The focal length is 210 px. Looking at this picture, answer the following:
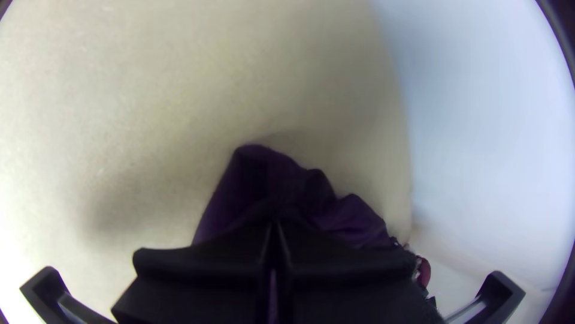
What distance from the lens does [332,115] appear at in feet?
0.400

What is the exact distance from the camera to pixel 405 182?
0.286m

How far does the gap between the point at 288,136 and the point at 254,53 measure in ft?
0.149

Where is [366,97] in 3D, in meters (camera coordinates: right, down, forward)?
(0.071, -0.052, 0.140)

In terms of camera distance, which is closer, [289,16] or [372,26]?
[289,16]

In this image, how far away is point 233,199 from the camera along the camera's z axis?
0.286 feet

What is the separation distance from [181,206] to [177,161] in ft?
0.066

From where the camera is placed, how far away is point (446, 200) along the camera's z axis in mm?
484

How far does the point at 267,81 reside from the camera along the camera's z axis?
0.088 metres

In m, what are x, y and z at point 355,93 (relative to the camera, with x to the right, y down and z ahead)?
(0.058, -0.050, 0.130)

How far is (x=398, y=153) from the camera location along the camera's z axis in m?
0.220

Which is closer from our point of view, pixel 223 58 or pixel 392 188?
pixel 223 58

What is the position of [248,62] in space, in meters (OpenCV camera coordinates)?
(-0.010, -0.044, 0.079)

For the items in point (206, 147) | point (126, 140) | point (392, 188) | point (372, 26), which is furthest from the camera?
point (392, 188)

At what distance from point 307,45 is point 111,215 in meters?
0.121

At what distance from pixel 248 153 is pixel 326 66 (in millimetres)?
67

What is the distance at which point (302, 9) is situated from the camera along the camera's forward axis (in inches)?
3.31

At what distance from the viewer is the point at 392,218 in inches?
11.92

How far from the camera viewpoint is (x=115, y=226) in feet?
0.211

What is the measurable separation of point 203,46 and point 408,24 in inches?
11.12

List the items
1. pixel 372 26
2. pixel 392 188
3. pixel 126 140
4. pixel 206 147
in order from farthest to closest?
1. pixel 392 188
2. pixel 372 26
3. pixel 206 147
4. pixel 126 140

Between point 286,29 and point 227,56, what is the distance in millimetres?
35
